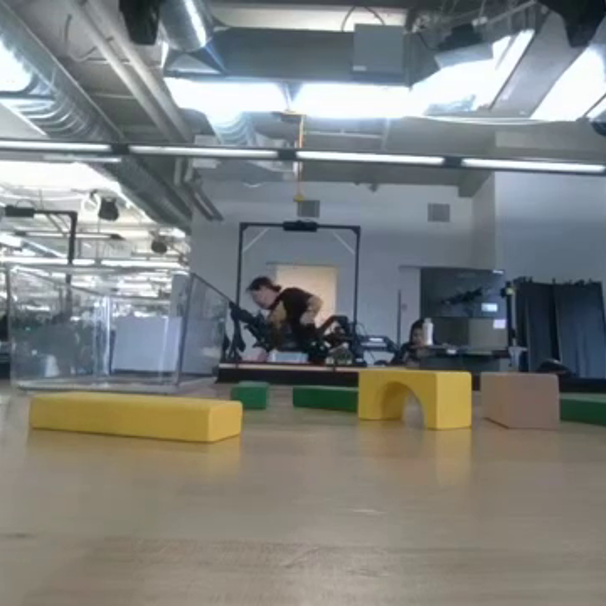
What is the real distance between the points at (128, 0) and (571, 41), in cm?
35.3
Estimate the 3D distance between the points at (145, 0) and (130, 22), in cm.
2.8
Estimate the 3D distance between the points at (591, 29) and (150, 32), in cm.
35.2
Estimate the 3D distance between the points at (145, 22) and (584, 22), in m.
0.34
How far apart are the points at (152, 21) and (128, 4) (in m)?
0.02
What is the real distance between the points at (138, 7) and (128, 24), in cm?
2.1
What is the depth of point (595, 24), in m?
0.44
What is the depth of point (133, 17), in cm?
42.0
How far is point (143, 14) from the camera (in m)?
0.42
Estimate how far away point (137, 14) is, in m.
0.42
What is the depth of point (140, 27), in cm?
42.9
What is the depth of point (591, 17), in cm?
42.9
